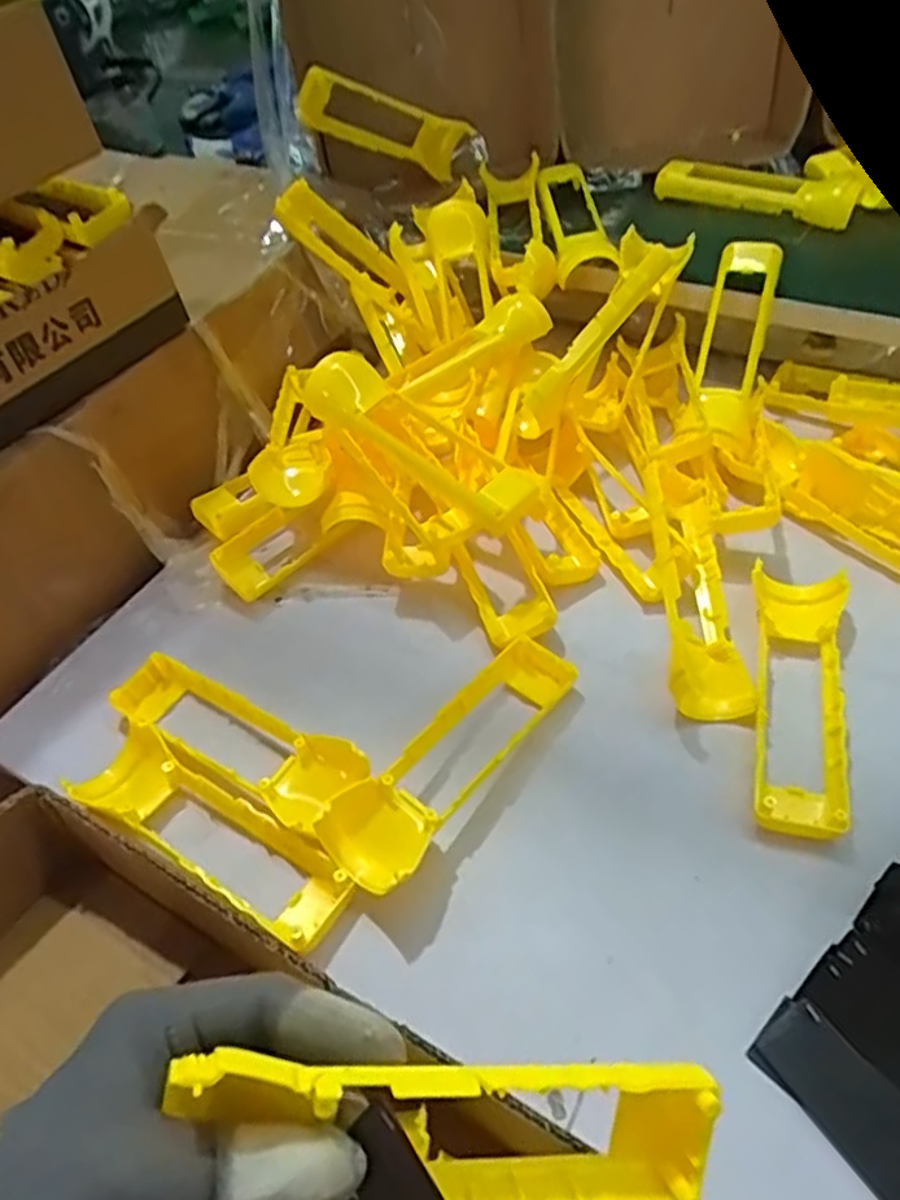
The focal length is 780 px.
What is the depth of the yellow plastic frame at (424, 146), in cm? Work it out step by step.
Edges: (299, 89), (457, 153)
Real span ≈ 14.8 cm
Span in pixels = √((457 − 299)² + (153 − 89)²) = 170 px
Depth = focal length × real span / span in pixels = 780 × 14.8 / 170 = 67.9 cm
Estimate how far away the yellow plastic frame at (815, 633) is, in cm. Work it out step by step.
Edges: (801, 585), (803, 839)
Real span ≈ 13.7 cm
Span in pixels = √((803 − 801)² + (839 − 585)²) = 254 px
Depth = focal length × real span / span in pixels = 780 × 13.7 / 254 = 42.1 cm
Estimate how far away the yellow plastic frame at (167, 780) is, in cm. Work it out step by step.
Edges: (111, 763), (337, 917)
Real span ≈ 14.1 cm
Span in pixels = √((337 − 111)² + (917 − 763)²) = 273 px
Depth = focal length × real span / span in pixels = 780 × 14.1 / 273 = 40.3 cm
